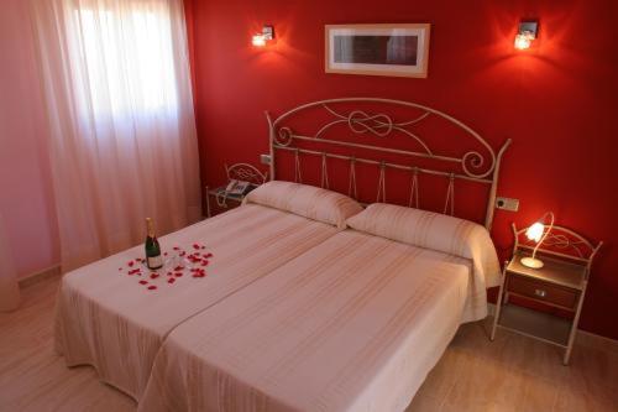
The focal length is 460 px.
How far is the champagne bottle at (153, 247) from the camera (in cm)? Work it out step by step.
Edges: (147, 218), (156, 269)
Physical size ≈ 31.3 cm
Size in pixels = √((156 − 147)² + (269 − 218)²) = 52 px
Depth = focal length × physical size ÷ size in pixels = 460 × 31.3 ÷ 52 = 276.9 cm
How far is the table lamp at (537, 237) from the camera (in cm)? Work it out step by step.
Edges: (549, 212), (535, 269)
Physical size ≈ 37.0 cm
Size in pixels = √((549 − 535)² + (269 − 212)²) = 59 px
Depth = focal length × physical size ÷ size in pixels = 460 × 37.0 ÷ 59 = 288.5 cm
